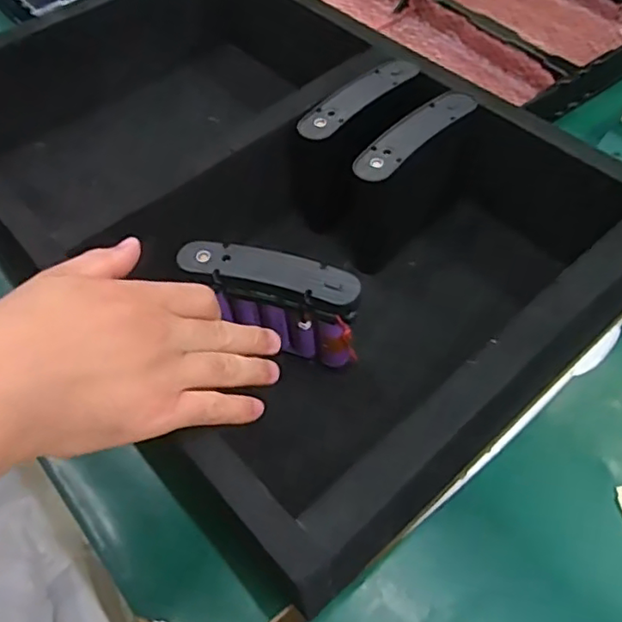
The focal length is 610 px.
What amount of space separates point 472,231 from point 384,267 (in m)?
0.092

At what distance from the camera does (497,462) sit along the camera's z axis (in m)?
0.428

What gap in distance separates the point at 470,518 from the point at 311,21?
0.475 metres

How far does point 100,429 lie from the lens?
0.920ft

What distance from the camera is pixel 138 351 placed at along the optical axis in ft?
0.982

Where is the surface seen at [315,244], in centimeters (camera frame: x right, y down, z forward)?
(0.4, -5.8, 53.3)

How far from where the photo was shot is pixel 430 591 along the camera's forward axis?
1.272 ft

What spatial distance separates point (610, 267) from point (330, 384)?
0.203 meters

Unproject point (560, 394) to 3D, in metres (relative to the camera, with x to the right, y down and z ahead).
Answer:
(0.187, 0.063, 0.458)

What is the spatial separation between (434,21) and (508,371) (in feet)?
1.769

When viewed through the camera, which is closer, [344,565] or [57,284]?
[57,284]

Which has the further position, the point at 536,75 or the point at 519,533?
the point at 536,75

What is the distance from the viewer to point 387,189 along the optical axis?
0.444m

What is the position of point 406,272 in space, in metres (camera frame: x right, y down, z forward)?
(0.082, -0.033, 0.522)

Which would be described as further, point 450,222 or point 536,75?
point 536,75

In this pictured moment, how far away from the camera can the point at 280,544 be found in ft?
0.976

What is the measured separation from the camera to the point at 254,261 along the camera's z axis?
1.316 feet

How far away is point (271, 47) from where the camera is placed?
0.647m

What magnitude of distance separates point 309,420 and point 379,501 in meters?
0.127

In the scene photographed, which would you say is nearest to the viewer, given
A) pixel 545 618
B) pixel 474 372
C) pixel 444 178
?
pixel 474 372

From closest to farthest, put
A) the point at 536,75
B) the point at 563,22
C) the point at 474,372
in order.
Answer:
1. the point at 474,372
2. the point at 536,75
3. the point at 563,22

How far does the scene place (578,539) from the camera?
400mm

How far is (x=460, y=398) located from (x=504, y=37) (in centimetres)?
51.0
